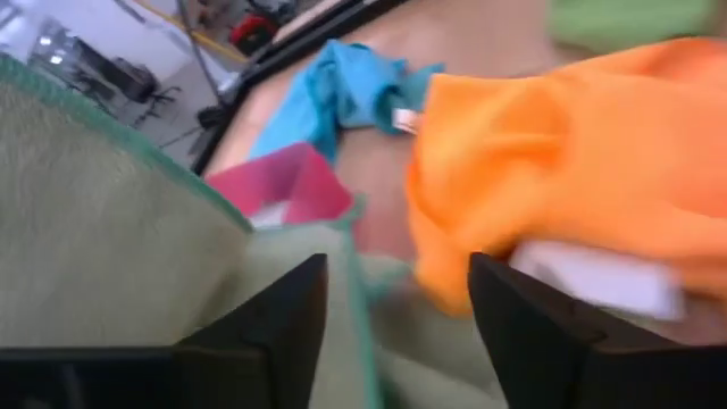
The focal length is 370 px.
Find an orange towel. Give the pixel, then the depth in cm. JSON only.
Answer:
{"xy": [568, 148], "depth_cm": 16.4}

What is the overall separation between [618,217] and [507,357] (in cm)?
9.5

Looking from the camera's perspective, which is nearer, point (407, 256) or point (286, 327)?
point (286, 327)

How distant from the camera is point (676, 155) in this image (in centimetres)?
14.9

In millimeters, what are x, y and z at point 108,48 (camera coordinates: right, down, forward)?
(-2757, -1708, 3883)

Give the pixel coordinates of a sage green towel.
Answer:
[102, 227]

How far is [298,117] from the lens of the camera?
377 millimetres

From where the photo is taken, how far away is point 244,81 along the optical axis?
0.643m

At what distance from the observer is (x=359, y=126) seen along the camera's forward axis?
358mm

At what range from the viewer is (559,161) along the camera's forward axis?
16.6cm

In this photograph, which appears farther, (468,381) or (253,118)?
(253,118)

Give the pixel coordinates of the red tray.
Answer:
[289, 181]

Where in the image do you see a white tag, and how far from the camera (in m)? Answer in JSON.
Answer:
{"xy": [596, 282], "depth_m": 0.140}

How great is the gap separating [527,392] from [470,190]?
0.124 m

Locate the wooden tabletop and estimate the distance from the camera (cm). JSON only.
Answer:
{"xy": [466, 33], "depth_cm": 33.9}

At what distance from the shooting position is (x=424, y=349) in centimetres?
19.7

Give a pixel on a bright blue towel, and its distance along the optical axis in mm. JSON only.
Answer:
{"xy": [329, 92], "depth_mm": 360}

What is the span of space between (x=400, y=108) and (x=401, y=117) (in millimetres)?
12

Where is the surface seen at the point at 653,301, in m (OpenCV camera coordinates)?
(0.101, 0.033, 0.128)

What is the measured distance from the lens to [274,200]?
1.105ft

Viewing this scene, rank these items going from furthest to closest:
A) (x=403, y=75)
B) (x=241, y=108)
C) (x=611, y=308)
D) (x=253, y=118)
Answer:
(x=241, y=108)
(x=253, y=118)
(x=403, y=75)
(x=611, y=308)

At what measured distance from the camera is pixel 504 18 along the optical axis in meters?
0.314

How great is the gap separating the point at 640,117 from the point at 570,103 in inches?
1.14
